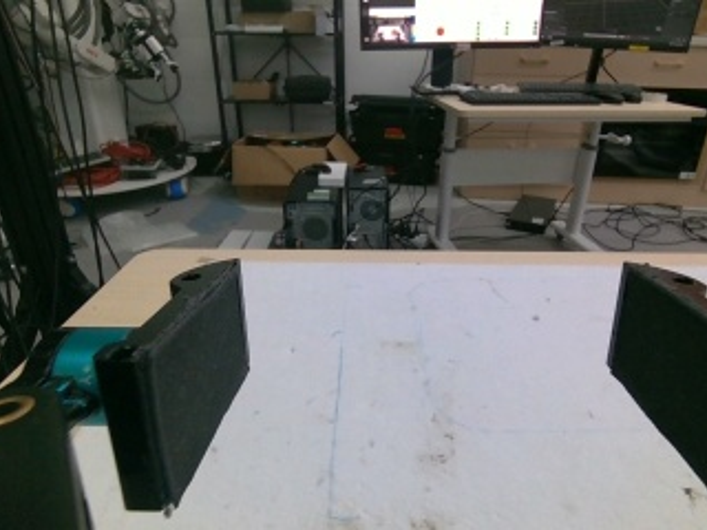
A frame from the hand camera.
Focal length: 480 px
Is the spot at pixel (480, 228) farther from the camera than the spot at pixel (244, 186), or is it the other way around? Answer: The spot at pixel (244, 186) is the farther one.
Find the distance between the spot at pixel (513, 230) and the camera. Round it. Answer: Somewhere near 219 cm.
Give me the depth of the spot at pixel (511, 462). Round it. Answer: Roughly 24 cm from the viewpoint.
